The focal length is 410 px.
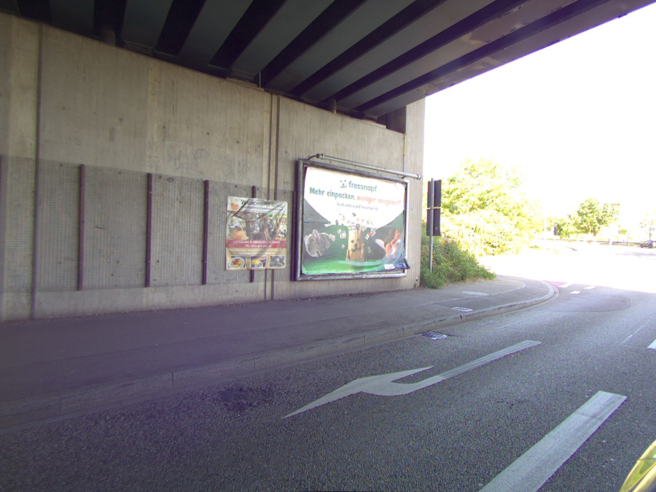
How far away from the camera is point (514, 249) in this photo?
49277 millimetres

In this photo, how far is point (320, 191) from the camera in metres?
9.79

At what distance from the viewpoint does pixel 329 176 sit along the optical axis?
9.97m

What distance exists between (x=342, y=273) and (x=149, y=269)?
4.54 meters

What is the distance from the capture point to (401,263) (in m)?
11.4

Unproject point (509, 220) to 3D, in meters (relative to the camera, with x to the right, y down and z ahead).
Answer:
(22.49, -3.02, 49.75)

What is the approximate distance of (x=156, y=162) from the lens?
24.8ft

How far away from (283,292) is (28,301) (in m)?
4.65

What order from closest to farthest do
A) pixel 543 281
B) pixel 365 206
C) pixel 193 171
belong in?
pixel 193 171
pixel 365 206
pixel 543 281

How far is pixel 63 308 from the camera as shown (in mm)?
6700

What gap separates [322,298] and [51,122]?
19.7 ft

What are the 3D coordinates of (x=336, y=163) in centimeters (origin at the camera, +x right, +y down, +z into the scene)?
(22, -195, 1005)

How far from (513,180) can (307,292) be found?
56.6m

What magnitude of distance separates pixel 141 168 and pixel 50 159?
1.34m

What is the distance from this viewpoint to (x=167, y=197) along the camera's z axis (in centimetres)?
769

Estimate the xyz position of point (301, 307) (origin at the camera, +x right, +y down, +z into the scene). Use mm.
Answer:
(-538, 1200, 8274)

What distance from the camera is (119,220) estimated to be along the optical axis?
7182mm

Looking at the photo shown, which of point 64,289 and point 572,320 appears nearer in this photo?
point 64,289

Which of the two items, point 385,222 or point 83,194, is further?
point 385,222

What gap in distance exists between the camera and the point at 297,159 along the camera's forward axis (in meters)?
9.46

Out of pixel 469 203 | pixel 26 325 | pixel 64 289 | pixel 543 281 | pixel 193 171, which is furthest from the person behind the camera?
pixel 469 203

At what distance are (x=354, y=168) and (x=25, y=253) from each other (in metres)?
7.00

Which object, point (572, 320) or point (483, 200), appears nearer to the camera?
point (572, 320)
